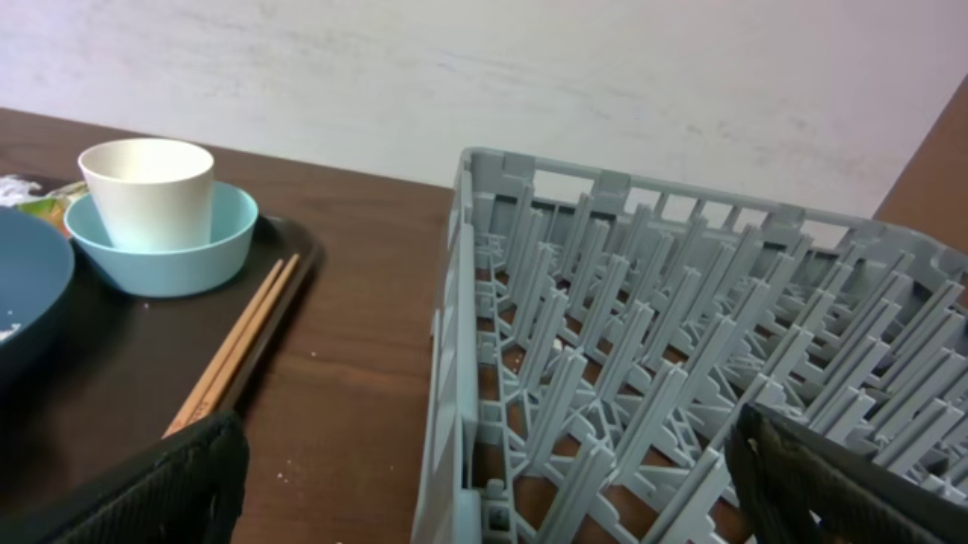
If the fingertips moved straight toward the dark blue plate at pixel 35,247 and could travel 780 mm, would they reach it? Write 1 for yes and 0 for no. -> 1
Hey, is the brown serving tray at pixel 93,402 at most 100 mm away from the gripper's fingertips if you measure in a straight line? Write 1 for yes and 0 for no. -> 0
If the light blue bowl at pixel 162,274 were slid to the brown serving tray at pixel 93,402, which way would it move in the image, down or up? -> down
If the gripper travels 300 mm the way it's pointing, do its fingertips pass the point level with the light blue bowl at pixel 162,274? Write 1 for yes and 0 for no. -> 1
